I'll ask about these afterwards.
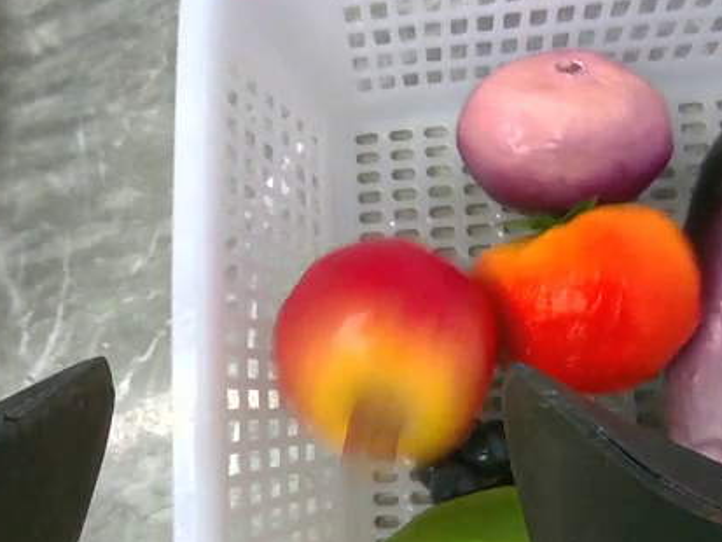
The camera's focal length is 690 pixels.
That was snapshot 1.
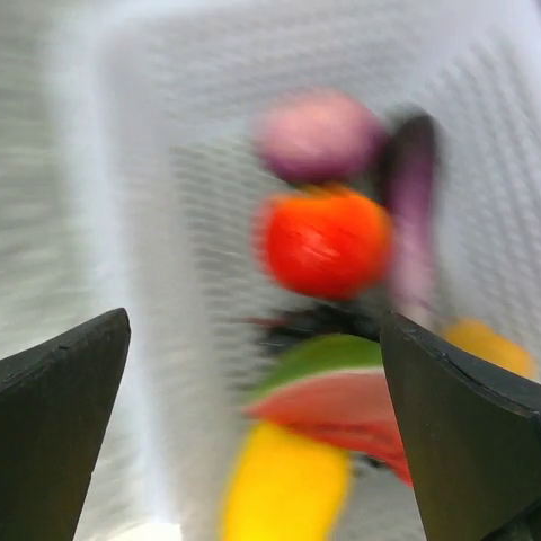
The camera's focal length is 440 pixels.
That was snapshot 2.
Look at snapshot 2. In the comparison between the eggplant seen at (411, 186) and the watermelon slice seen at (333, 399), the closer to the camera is the watermelon slice.
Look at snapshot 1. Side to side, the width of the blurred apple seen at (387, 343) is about 7.2 cm.
